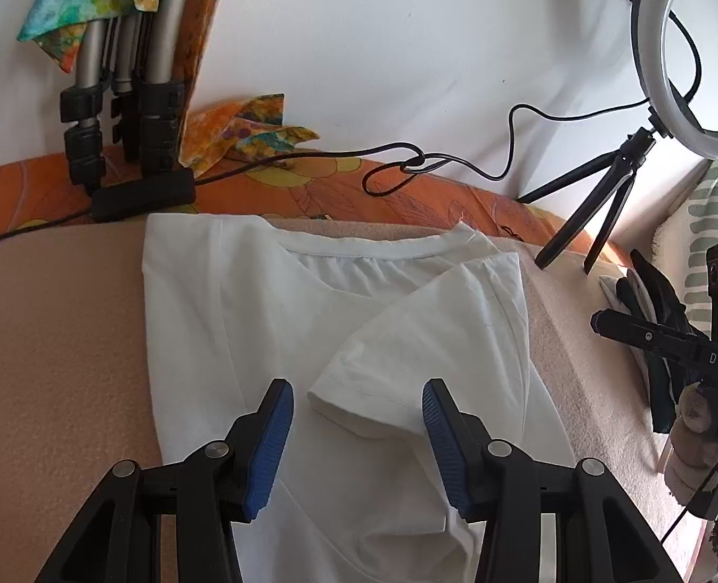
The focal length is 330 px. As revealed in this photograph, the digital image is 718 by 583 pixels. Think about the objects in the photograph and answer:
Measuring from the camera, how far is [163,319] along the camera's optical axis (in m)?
0.125

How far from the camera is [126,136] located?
0.541 ft

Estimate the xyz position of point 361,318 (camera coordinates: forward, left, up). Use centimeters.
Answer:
(17.3, -0.2, -1.4)

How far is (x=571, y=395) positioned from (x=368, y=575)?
18.4cm

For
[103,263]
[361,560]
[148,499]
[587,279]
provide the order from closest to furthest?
1. [148,499]
2. [361,560]
3. [103,263]
4. [587,279]

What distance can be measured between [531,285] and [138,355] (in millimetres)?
292

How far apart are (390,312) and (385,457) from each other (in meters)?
0.078

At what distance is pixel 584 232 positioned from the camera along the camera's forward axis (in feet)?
1.592

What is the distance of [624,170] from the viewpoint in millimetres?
245

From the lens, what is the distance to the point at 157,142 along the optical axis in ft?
0.494

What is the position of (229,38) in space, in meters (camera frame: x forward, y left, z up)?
(0.154, 0.083, 0.166)

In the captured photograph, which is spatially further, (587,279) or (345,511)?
(587,279)

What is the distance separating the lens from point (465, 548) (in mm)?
132

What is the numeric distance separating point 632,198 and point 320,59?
636 millimetres

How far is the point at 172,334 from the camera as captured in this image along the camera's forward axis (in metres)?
0.124

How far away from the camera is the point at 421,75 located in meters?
0.222

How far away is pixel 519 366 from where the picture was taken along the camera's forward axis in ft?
0.601

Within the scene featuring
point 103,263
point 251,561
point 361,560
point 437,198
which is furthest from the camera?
point 437,198

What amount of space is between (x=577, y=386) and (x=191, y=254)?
0.893 feet

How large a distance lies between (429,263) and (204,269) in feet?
0.458

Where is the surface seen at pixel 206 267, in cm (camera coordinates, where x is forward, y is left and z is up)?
(14.1, 7.1, 1.2)

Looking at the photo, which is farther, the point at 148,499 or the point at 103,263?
the point at 103,263

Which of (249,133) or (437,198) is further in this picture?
(437,198)
